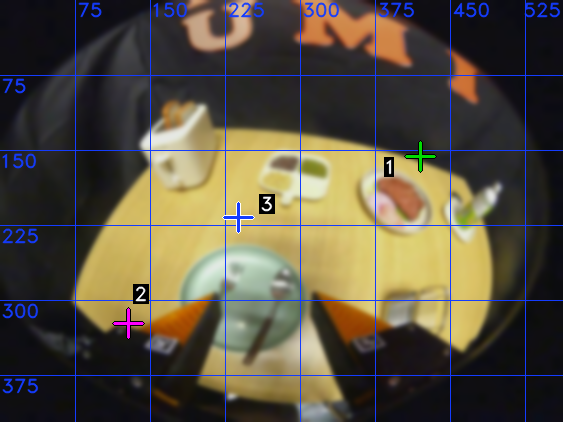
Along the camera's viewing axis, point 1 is 571 mm out.
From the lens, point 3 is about 390 mm away.
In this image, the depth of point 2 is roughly 217 mm.
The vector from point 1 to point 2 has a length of 1037 mm.
